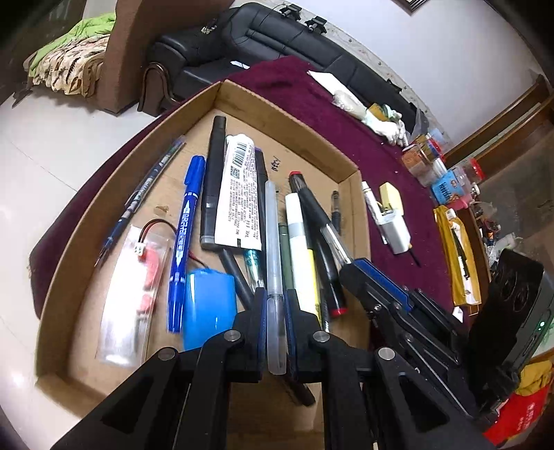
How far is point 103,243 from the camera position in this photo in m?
0.105

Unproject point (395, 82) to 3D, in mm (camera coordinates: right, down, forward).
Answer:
(977, -1257, 1151)

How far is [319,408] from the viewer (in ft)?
0.437

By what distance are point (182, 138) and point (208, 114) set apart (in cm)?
6.2

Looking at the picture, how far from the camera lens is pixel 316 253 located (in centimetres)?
17.5

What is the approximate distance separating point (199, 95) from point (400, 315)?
0.237 m

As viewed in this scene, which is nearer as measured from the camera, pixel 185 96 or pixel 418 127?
pixel 185 96

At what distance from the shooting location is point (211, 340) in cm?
7.4

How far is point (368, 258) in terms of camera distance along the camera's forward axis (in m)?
0.184

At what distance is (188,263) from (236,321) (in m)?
0.063

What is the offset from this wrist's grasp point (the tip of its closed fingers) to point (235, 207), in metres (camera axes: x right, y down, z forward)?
(-0.027, -0.057, 0.018)

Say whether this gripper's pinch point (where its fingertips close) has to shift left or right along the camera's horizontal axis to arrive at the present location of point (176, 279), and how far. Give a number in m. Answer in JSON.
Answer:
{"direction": "left", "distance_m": 0.056}

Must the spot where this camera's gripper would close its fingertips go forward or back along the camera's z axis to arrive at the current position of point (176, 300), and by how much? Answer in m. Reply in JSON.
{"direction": "back", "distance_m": 0.023}

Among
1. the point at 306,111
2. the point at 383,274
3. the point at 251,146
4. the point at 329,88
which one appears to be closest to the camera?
the point at 383,274

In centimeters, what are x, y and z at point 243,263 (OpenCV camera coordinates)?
(-2.2, 1.8, 15.3)

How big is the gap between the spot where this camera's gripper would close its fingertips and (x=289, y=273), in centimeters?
3.1

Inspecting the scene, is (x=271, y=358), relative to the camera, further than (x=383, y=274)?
No

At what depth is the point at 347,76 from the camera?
3.600 feet

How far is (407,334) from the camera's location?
0.290ft

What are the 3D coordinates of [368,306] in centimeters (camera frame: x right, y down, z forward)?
(6.3, 4.5, 12.6)

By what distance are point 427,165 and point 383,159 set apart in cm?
18.9

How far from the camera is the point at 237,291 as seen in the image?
0.456ft

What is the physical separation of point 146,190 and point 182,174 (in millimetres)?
36

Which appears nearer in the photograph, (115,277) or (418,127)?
(115,277)

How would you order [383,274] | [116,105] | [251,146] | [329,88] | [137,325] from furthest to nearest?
[116,105] > [329,88] > [251,146] > [383,274] > [137,325]

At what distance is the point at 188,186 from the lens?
14.3cm
